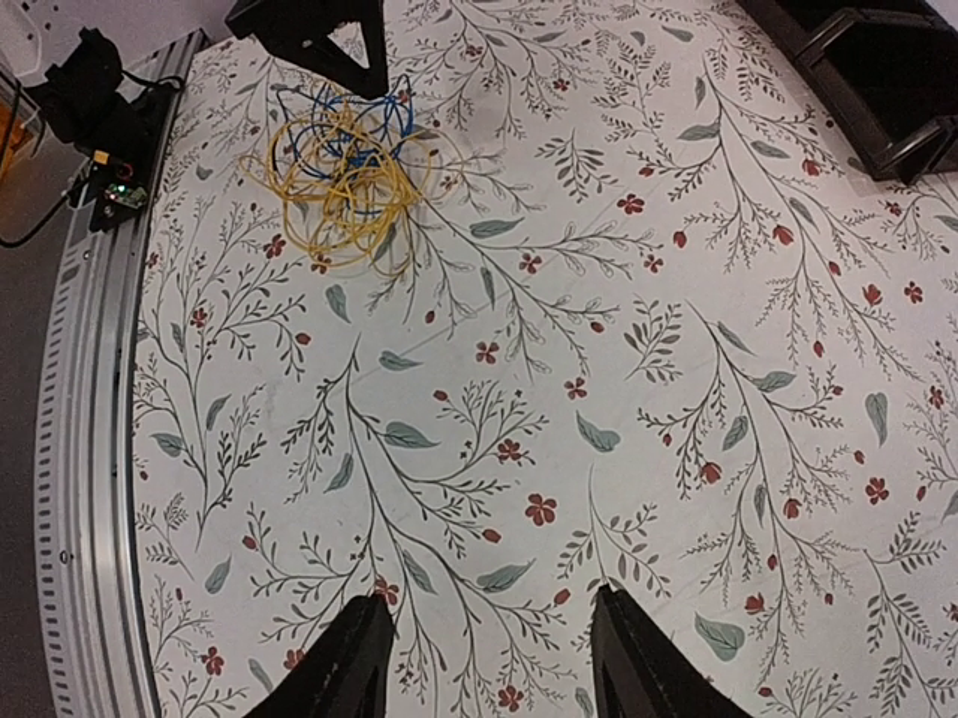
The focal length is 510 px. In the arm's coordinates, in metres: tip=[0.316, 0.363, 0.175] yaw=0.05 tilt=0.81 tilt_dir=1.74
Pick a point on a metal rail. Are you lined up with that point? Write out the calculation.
Metal rail: at (90, 389)
Going straight down, the gripper lands at: (530, 568)
Error right in the picture ≈ -0.345 m
Error up in the picture ≈ 0.114 m
Picture right, in the arm's axes = (cos(yaw), sin(yaw)) = (cos(0.05), sin(0.05)) = (0.999, 0.050)
Picture up, in the arm's axes = (-sin(yaw), cos(yaw)) = (-0.050, 0.999)
Move = error right * picture right + error up * picture up = -0.345 * (0.999, 0.050) + 0.114 * (-0.050, 0.999) = (-0.350, 0.097) m
New position = tip + move = (0.316, 0.363) + (-0.350, 0.097) = (-0.034, 0.460) m
Distance to move = sqrt((-0.350)^2 + 0.097^2) = 0.363 m
Lined up (within 0.02 m)? 0.363 >= 0.02, so no
